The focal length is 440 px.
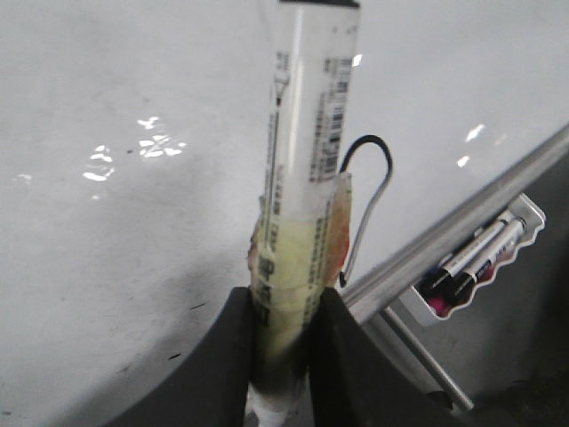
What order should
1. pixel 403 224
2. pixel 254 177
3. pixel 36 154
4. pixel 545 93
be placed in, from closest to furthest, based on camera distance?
pixel 36 154
pixel 254 177
pixel 403 224
pixel 545 93

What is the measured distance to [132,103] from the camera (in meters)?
0.144

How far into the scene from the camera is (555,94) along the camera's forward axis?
0.315 meters

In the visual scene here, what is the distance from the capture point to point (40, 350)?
13.6 cm

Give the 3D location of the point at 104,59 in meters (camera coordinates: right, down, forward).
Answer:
(-0.057, -0.043, 0.138)

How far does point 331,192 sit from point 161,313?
9.4cm

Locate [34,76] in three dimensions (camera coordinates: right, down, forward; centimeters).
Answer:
(-7.3, -3.5, 12.8)

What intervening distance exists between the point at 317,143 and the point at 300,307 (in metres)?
0.041

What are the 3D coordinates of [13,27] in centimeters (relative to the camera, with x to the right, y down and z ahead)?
(-7.6, -4.7, 12.4)

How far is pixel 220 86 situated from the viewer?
16.2 cm

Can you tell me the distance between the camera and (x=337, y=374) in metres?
0.076

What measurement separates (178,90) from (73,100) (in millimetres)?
34

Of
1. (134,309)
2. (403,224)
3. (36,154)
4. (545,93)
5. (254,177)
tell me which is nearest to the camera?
(36,154)

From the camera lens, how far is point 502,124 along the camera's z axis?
0.911ft

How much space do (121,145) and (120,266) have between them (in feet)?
0.132

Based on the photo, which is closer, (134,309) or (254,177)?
(134,309)

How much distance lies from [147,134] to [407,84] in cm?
13.5

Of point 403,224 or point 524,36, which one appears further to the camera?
point 524,36

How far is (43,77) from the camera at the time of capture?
0.129 metres

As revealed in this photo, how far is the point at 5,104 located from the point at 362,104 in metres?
0.140

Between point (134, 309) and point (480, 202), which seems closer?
point (134, 309)

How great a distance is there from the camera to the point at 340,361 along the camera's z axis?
79 millimetres

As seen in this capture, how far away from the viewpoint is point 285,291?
0.333ft
